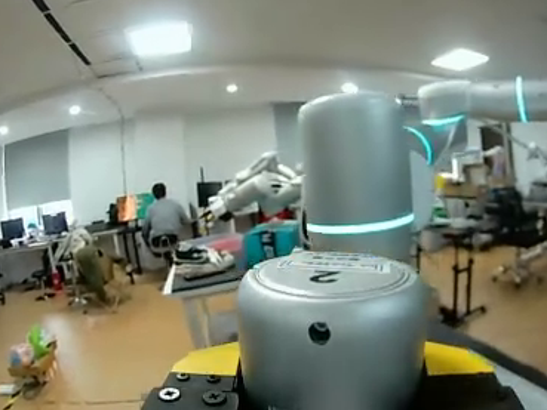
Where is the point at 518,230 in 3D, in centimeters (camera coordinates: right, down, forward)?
(232.4, 24.1, 234.6)

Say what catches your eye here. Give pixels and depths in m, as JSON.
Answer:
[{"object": "probe", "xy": [334, 320], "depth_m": 0.063}]

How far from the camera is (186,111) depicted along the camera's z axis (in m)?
4.56

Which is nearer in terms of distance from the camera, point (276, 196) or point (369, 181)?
point (369, 181)

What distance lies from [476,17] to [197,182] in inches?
156.59

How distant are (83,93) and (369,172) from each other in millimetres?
4197

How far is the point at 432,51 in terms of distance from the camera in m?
3.18

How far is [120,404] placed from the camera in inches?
56.95

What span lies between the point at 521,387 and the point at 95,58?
148.52 inches

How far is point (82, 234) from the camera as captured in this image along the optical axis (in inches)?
135.08

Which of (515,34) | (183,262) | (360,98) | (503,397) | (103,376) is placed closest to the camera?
(503,397)

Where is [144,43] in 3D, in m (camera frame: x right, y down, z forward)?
(-1.325, -1.532, 2.585)

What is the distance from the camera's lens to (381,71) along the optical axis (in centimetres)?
403.0

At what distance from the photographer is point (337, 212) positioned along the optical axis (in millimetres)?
243

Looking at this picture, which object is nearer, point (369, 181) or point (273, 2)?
point (369, 181)

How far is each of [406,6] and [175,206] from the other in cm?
333.4

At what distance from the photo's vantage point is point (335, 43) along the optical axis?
316.6 centimetres

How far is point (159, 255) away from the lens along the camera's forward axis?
371.6 cm
